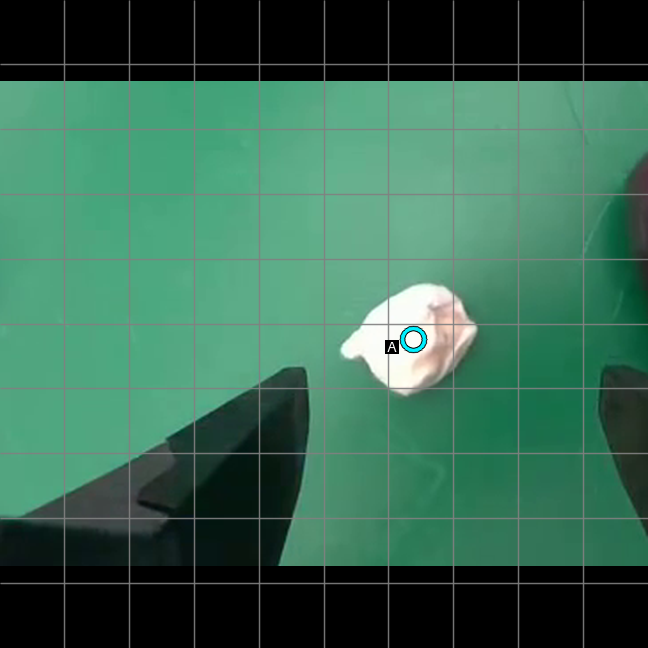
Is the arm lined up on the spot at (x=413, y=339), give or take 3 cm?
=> Yep
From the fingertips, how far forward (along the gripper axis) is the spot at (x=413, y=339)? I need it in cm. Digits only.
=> 5.1
